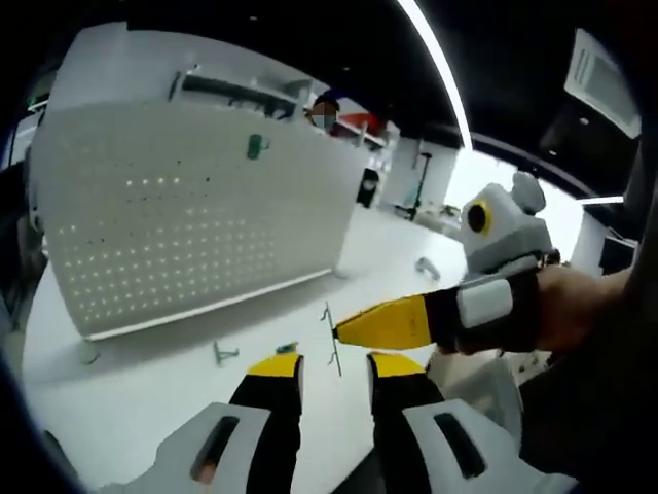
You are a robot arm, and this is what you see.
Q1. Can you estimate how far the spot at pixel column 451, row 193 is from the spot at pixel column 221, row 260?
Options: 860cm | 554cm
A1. 554cm

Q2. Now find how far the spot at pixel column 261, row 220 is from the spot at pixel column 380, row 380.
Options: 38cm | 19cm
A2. 38cm

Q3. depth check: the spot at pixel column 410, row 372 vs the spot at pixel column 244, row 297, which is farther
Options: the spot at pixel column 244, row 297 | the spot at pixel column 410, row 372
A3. the spot at pixel column 244, row 297

